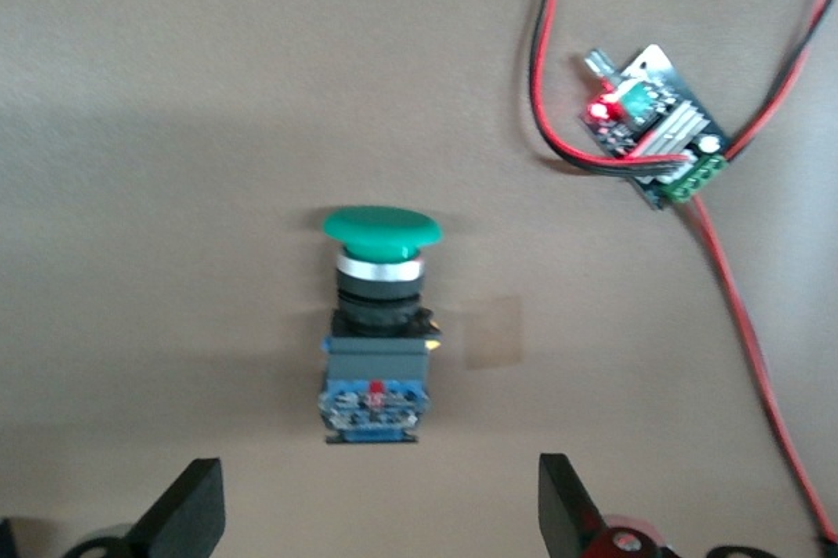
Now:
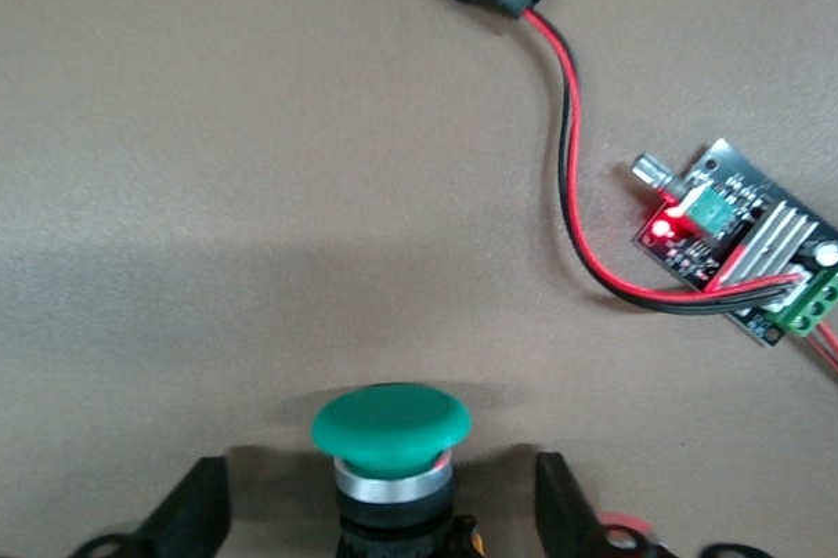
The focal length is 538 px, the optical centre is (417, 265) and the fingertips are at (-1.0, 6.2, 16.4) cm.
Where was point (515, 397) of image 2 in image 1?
[471, 226]
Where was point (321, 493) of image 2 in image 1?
[319, 282]
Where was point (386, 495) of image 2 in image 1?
[375, 274]
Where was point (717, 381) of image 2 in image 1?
[617, 232]
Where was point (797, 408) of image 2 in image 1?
[667, 257]
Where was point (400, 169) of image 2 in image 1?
[404, 32]
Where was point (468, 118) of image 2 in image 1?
out of view
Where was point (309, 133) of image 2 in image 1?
out of view
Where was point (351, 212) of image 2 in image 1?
[360, 64]
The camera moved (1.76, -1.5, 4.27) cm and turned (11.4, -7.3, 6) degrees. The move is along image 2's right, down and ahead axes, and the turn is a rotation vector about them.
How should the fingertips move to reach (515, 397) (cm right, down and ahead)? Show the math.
Match in image 1: (471, 226)
Lens distortion: small
Without the rotation = (471, 226) rotated by (-11.4, 7.3, -6) degrees = (543, 324)
Shift in y = 324 - 397 = -73 px
Pixels from centre = 324 - 265 = 59 px
Depth = (focal length * move down - pixels from centre * move ahead) / shift = (538 * (-1.5) - 59 * 4.27) / (-73) = (-807 - 251.93) / (-73) = -1058.93 / (-73) = 14.5 cm
Right of the camera = (x - centre x) * depth / focal length = (515 - 417) * 14.5 / 538 = 2.6 cm
Down from the camera = (y - centre y) * depth / focal length = (397 - 265) * 14.5 / 538 = 3.6 cm
Offset = (right, down, depth) - fingertips = (2.6, 3.6, 14.5) - (-1.0, 6.2, 16.4) = (3.6, -2.6, -1.9) cm
Between the fingers? no
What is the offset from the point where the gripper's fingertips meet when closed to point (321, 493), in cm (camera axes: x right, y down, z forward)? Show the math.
Match in image 1: (319, 282)
Lens distortion: small
Without the rotation = (319, 282) rotated by (-11.4, 7.3, -6) degrees = (395, 397)
Shift in y = 397 - 493 = -96 px
Pixels from centre = 397 - 265 = 132 px
Depth = (focal length * move down - pixels from centre * move ahead) / shift = (538 * (-1.5) - 132 * 4.27) / (-96) = (-807 - 563.64) / (-96) = -1370.64 / (-96) = 14.3 cm
Right of the camera = (x - centre x) * depth / focal length = (321 - 417) * 14.3 / 538 = -2.6 cm
Down from the camera = (y - centre y) * depth / focal length = (493 - 265) * 14.3 / 538 = 6.1 cm
Offset = (right, down, depth) - fingertips = (-2.6, 6.1, 14.3) - (-1.0, 6.2, 16.4) = (-1.6, -0.1, -2.1) cm
Between the fingers? yes
